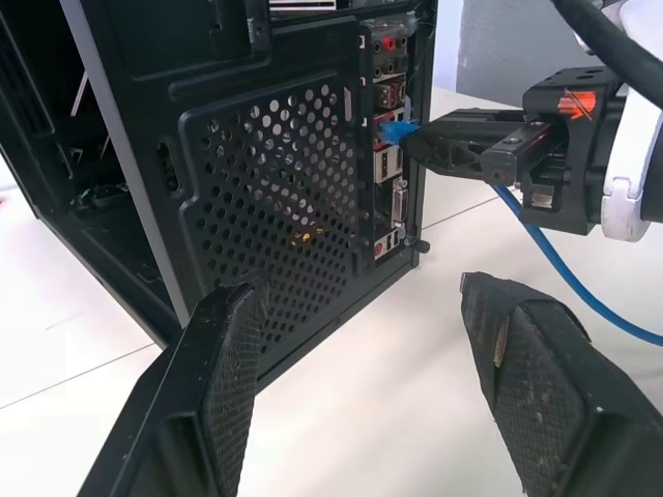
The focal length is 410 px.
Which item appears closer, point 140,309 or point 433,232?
point 140,309

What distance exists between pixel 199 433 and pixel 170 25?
0.13m

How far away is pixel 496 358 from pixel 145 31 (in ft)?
0.46

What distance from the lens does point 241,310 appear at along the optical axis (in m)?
0.08

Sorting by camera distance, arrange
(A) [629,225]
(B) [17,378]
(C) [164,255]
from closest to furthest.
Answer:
1. (A) [629,225]
2. (C) [164,255]
3. (B) [17,378]

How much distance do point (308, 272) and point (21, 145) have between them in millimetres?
345

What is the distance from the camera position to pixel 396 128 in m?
0.23

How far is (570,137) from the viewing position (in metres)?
0.15

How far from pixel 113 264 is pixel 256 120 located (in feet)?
0.78

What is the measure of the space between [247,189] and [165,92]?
56mm

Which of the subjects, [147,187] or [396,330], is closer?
[147,187]

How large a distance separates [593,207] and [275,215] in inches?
5.34

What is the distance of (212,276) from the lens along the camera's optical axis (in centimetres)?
18.7

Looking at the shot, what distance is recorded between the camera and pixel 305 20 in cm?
17.5

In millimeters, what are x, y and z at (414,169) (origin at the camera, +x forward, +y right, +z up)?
(284, 58, 57)

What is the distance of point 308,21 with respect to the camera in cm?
17.6

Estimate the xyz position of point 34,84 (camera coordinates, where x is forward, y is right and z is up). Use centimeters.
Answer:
(36.9, -27.1, 15.3)

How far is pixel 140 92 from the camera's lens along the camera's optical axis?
13.7cm

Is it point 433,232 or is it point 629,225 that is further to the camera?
point 433,232

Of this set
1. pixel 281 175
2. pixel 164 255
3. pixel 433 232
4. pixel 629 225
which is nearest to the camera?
pixel 629 225

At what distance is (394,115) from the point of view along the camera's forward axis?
0.24 metres

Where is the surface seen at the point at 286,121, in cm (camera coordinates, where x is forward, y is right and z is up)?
(18.7, -2.1, 5.9)

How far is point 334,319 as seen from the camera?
0.27m
